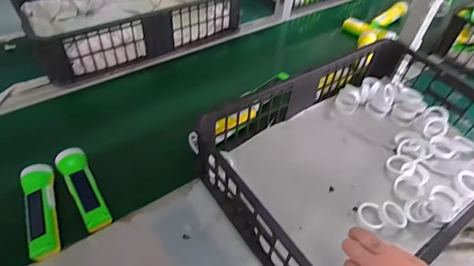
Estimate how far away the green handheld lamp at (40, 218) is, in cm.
55.1
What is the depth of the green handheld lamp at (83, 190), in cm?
59.4
